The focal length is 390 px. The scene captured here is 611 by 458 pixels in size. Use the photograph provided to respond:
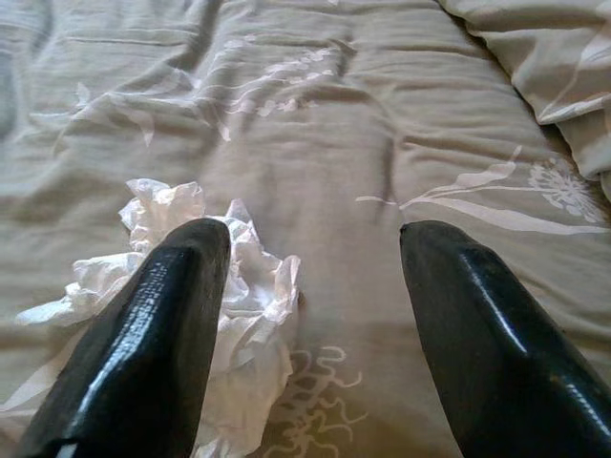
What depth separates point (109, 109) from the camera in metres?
0.28

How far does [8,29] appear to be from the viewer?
1.076 ft

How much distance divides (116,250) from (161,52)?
20.2 cm

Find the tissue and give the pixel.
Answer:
(239,315)

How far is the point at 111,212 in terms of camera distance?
229 millimetres

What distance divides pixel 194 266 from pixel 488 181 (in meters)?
0.26

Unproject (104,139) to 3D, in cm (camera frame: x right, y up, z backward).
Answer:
(-13.9, 5.9, -26.2)

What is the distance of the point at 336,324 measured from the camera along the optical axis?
8.14 inches

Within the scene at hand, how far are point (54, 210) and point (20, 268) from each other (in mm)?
39

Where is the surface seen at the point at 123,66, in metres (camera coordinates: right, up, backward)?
(-0.151, 0.133, -0.315)

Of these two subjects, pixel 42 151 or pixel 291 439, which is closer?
pixel 291 439

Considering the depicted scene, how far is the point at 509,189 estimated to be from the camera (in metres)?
0.27

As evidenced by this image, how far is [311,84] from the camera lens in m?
0.33

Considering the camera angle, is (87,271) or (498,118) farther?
(498,118)

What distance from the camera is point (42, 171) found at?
24.3 cm

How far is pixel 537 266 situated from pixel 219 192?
0.20m

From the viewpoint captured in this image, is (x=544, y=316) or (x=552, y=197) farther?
(x=552, y=197)

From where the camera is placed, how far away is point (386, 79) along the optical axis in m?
0.34
